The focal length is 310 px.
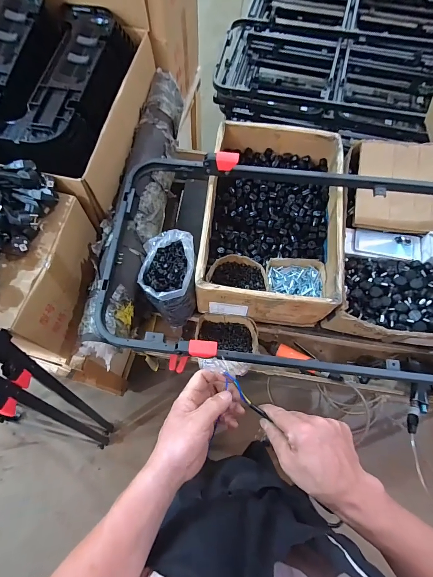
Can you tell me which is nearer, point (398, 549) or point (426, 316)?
point (398, 549)

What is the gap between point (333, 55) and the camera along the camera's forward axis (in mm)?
1682

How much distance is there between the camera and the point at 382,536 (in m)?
0.315

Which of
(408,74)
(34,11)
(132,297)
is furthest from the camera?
(408,74)

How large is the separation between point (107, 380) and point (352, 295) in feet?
3.315

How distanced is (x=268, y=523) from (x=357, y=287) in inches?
25.10

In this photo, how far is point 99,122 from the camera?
2.563ft

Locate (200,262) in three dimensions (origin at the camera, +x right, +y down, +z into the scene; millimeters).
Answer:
(-39, -56, 736)

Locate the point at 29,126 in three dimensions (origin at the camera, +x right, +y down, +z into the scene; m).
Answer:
(-0.428, -0.361, 0.729)

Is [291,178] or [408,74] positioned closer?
[291,178]

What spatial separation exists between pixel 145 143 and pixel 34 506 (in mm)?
1595

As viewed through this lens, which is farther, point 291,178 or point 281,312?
point 291,178

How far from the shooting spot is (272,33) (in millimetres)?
1738

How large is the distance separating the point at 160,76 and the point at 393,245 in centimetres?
83.6

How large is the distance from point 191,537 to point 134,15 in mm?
1198

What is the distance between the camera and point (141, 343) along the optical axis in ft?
2.018

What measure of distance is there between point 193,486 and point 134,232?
0.582 meters

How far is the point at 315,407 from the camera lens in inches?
55.34

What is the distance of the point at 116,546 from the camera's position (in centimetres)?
31.7

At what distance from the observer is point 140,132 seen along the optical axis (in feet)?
2.963

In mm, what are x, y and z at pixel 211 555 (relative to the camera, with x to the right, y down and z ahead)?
(-6, 290, 299)

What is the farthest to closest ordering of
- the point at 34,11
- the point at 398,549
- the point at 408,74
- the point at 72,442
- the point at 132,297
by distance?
the point at 408,74
the point at 72,442
the point at 34,11
the point at 132,297
the point at 398,549

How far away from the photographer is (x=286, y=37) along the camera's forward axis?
1.721m
